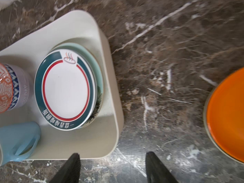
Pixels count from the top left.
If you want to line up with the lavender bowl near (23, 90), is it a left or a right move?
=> left
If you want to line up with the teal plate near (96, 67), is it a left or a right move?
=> left
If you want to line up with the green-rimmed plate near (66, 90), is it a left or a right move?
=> left
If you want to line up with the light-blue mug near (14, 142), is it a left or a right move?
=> left
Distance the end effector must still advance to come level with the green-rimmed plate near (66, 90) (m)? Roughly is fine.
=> 0.20
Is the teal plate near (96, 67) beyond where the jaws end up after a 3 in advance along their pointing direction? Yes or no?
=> yes
